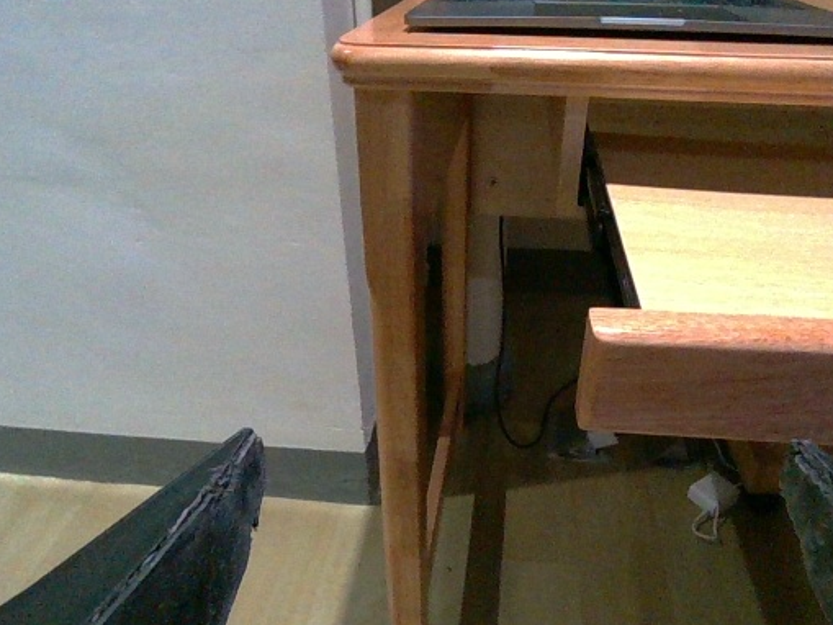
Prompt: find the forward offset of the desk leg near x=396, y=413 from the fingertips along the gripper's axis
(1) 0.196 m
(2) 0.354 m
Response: 2

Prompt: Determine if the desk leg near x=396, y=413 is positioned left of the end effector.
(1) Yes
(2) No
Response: 1

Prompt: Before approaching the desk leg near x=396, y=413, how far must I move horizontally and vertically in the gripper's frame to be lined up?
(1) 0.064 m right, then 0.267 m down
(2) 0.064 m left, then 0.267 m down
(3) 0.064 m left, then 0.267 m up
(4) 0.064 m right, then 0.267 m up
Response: 2

